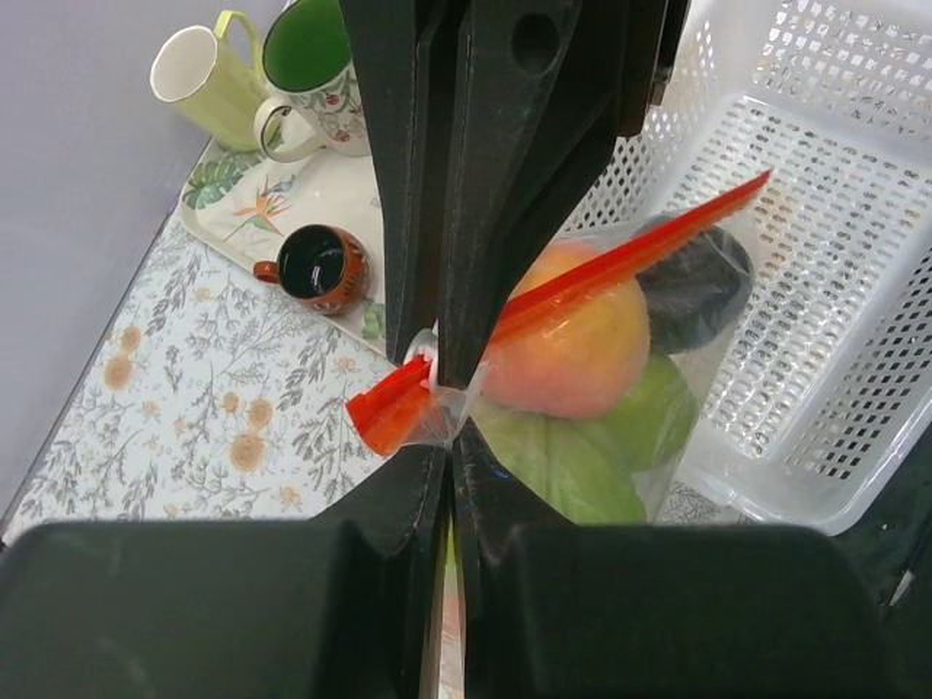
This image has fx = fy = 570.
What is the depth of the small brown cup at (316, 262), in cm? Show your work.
True span ≈ 9.0 cm
Opposite edges: (282, 243), (366, 291)
Span in pixels = √((366 - 282)² + (291 - 243)²) = 97 px
Distance from the camera = focal length · true span / span in pixels = 570 · 9.0 / 97 = 52.9 cm
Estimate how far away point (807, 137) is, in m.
0.472
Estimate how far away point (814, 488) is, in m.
0.366
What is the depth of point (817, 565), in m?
0.032
